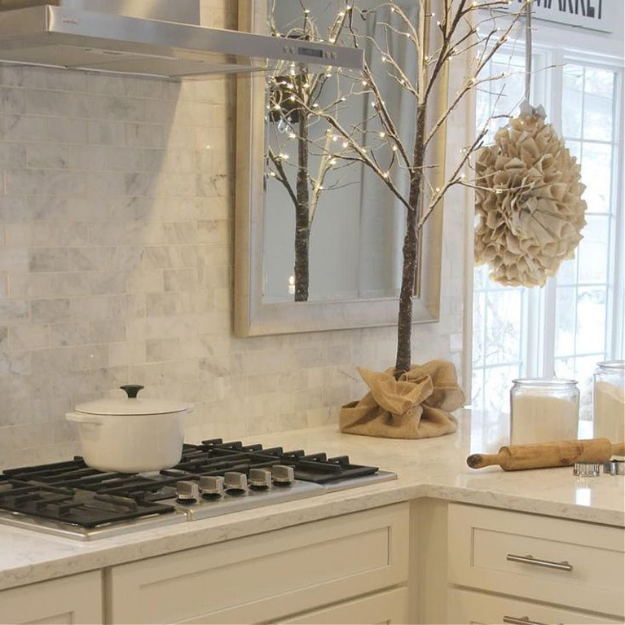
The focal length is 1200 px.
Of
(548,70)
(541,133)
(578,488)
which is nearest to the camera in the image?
(578,488)

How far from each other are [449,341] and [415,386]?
55 cm

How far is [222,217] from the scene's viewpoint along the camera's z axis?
282 cm

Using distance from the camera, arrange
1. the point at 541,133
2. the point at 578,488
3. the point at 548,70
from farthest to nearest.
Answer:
the point at 548,70 → the point at 541,133 → the point at 578,488

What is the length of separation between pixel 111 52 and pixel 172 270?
64 cm

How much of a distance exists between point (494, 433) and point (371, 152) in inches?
30.7

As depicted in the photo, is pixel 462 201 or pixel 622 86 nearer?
pixel 462 201

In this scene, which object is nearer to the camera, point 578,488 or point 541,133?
point 578,488

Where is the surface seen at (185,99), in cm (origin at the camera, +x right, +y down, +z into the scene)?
(-29, -48, 272)

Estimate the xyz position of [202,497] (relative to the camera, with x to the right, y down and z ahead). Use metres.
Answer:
(-0.20, 0.33, 2.15)

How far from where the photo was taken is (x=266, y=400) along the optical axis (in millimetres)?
2943

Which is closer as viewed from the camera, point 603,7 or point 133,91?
point 133,91

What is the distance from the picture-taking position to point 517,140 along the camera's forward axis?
2.99 metres

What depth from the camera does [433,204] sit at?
115 inches

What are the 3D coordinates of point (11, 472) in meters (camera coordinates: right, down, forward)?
(-0.58, 0.31, 2.31)

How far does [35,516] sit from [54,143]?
831 millimetres

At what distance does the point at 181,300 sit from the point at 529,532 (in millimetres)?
965

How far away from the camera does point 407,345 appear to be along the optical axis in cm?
296

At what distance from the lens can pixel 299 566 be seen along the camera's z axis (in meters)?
2.18

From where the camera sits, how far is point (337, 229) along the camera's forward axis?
9.91 ft

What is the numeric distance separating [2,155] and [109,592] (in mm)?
948

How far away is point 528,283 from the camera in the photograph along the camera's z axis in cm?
303

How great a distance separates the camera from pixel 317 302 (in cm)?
298
